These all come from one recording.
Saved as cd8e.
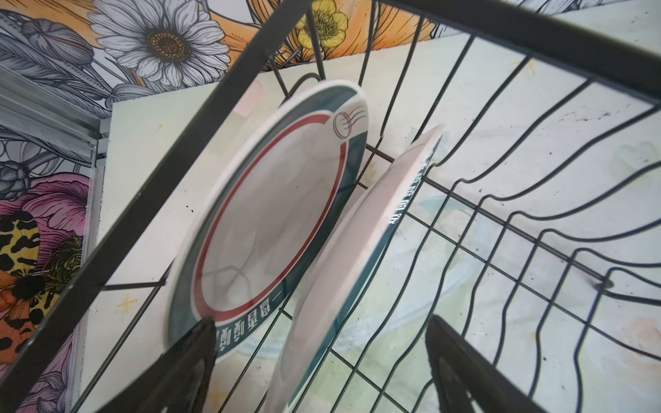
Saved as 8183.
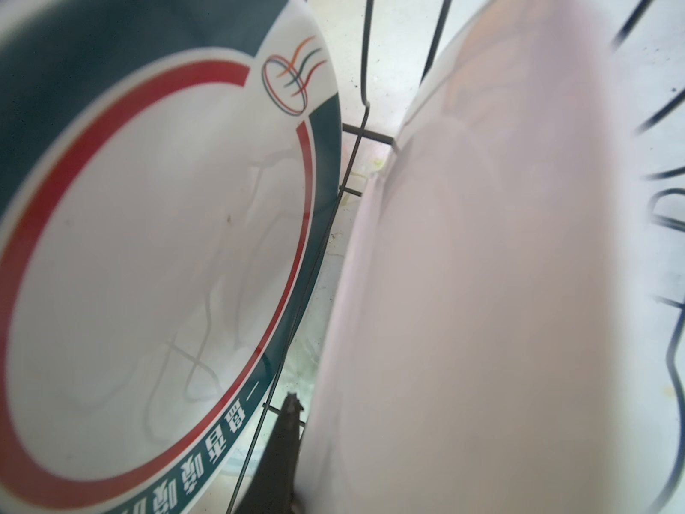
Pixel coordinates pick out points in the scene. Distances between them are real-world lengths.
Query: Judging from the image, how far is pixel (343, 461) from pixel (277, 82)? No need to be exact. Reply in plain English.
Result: Best guess: 10 centimeters.
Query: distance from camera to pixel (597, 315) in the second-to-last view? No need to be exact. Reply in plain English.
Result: Roughly 20 centimeters.
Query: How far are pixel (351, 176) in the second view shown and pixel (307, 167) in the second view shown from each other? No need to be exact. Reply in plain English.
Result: 7 centimeters or so.
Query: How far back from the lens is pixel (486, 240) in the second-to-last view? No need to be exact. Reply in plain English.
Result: It's roughly 22 centimeters from the lens.
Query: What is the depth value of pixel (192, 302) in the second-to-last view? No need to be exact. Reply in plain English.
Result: Looks like 10 centimeters.
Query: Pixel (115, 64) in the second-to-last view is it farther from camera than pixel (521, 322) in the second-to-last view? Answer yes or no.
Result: yes
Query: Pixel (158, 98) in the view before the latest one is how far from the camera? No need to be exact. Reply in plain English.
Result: I'd say 31 centimeters.
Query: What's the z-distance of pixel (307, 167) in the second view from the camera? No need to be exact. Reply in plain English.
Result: I'd estimate 13 centimeters.
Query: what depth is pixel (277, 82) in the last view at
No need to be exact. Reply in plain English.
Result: About 9 centimeters.
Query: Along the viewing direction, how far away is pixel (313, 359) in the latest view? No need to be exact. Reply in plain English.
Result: Estimated at 20 centimeters.
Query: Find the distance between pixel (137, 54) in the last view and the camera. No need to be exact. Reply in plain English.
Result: Close to 5 centimeters.
